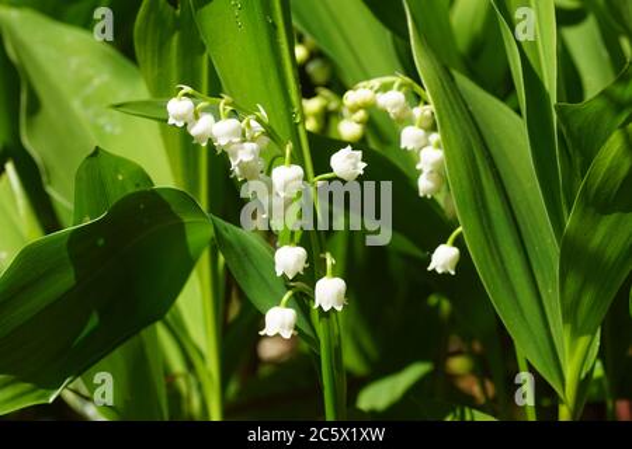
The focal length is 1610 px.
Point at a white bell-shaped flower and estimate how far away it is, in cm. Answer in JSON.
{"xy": [280, 322], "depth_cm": 34.3}
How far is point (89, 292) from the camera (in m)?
0.367
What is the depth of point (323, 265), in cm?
35.9
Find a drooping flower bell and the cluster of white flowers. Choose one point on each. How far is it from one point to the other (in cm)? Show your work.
Drooping flower bell: at (347, 163), depth ≈ 34.2 cm
Cluster of white flowers: at (410, 142), depth ≈ 36.5 cm
Offset across the image ≈ 1.6 cm
Depth offset = 36.5 - 34.2 = 2.3 cm
Total distance = √(offset across the image² + depth offset²) = √(1.6² + 2.3²) = 2.8 cm
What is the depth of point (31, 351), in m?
0.365
